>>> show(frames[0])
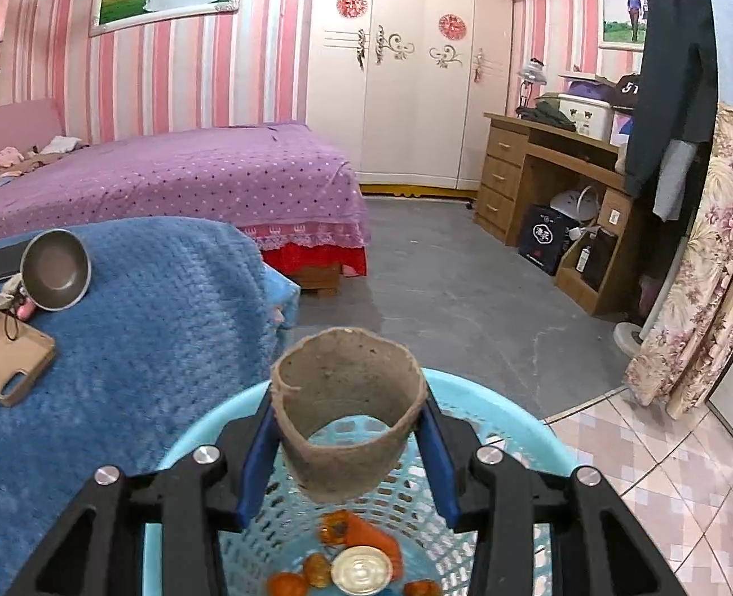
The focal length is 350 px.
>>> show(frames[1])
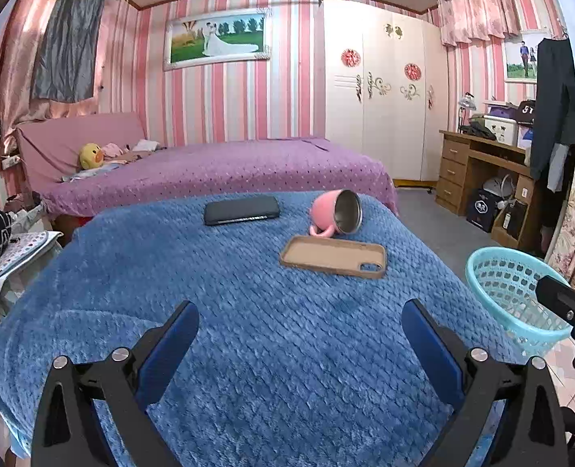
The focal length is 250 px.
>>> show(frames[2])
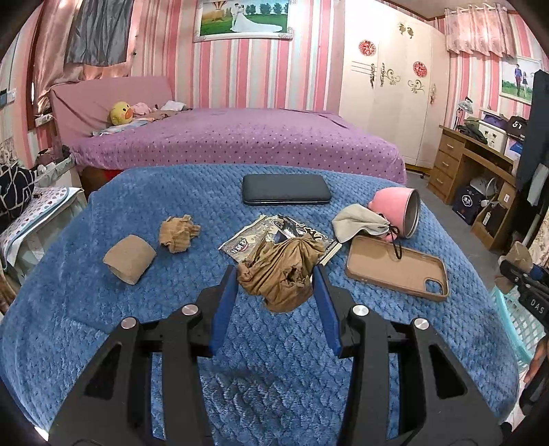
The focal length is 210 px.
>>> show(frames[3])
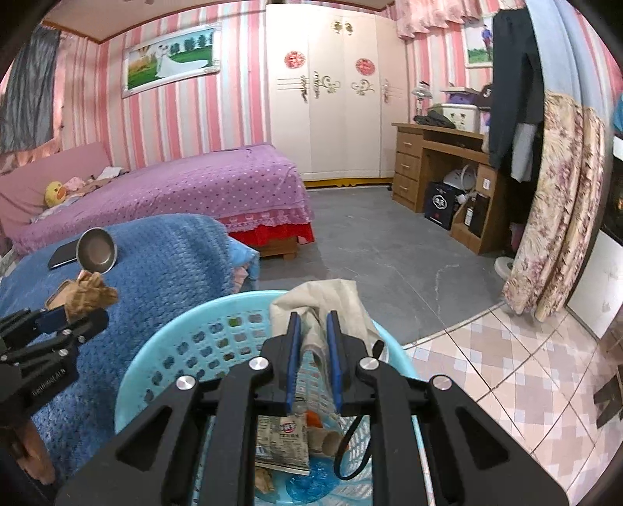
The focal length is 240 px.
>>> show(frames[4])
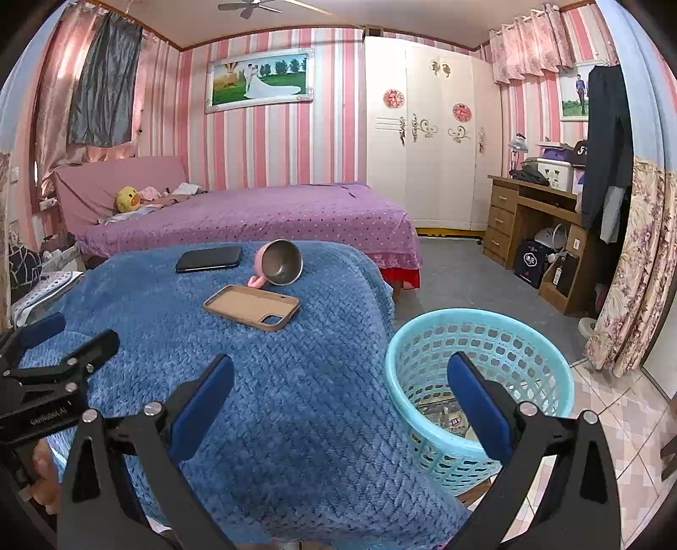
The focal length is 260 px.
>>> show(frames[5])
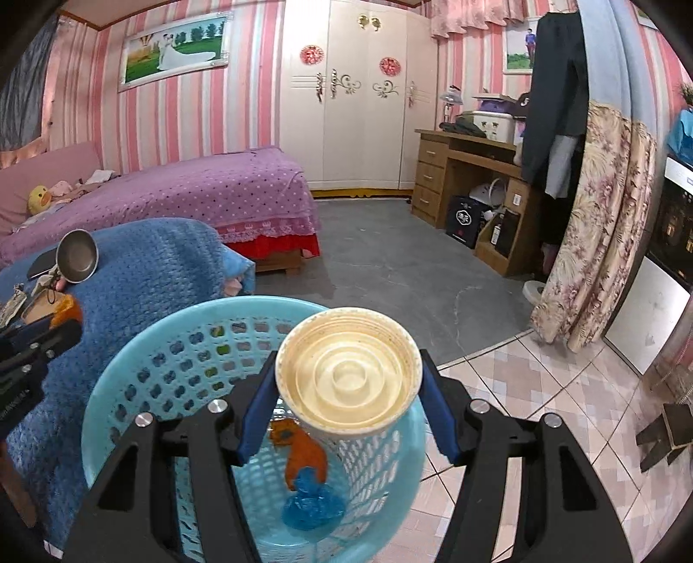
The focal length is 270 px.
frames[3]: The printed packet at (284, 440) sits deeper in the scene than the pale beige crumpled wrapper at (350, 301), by 0.11 metres.
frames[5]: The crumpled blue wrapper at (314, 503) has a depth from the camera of 0.22 metres.
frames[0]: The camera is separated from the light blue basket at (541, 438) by 0.19 metres.
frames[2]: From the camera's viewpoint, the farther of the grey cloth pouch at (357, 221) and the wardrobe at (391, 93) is the wardrobe.
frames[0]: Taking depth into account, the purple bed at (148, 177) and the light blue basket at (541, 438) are 1.09 metres apart.
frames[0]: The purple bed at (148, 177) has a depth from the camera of 0.84 metres.
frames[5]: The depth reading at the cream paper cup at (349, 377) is 0.11 metres.
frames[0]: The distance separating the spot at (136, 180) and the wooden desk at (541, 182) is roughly 1.91 metres.
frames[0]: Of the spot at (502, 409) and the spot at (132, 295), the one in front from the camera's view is the spot at (502, 409).
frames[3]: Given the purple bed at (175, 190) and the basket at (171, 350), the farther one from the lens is the purple bed.
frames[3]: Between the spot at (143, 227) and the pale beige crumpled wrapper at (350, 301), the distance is 0.47 metres.
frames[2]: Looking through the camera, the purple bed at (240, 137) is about 0.94 metres away.
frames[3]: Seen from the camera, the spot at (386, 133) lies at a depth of 2.33 metres.
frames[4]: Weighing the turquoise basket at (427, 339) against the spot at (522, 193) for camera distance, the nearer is the turquoise basket at (427, 339).
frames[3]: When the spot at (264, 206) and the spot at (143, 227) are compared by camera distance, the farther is the spot at (264, 206).
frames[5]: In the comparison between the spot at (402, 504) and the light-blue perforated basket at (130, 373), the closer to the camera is the spot at (402, 504).
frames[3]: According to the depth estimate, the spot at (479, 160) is 1.07 metres from the camera.
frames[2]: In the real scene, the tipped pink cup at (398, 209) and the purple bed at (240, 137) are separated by 0.84 metres, point to point.
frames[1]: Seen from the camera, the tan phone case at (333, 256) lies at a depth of 0.36 metres.
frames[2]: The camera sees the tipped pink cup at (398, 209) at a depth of 0.26 metres.
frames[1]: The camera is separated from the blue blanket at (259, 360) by 0.20 metres.
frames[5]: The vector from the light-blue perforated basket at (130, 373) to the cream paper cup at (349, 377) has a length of 0.20 metres.
